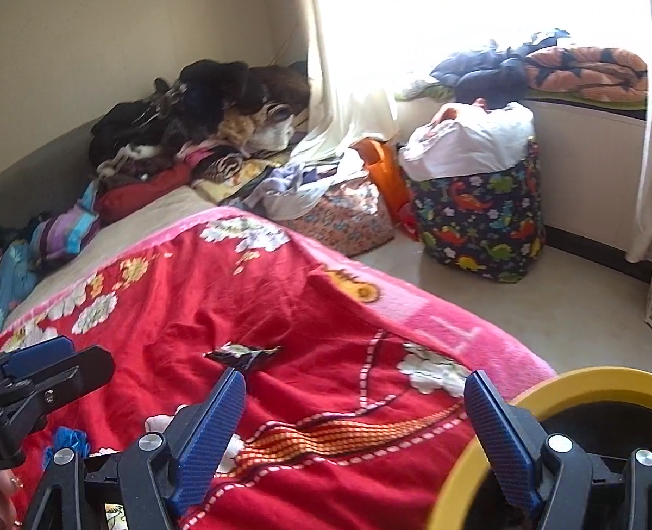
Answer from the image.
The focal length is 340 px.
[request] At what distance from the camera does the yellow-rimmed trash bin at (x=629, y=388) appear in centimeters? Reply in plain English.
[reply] I'd say 15.7 cm.
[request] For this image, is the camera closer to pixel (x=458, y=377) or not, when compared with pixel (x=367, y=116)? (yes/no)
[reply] yes
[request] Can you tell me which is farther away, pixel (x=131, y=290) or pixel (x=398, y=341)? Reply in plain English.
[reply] The more distant is pixel (x=131, y=290).
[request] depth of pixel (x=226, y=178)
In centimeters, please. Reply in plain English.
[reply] Depth: 161.5 cm.
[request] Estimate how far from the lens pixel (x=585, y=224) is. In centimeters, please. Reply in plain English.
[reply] Depth: 103.9 cm.
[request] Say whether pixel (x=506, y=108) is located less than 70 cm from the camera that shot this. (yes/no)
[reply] no
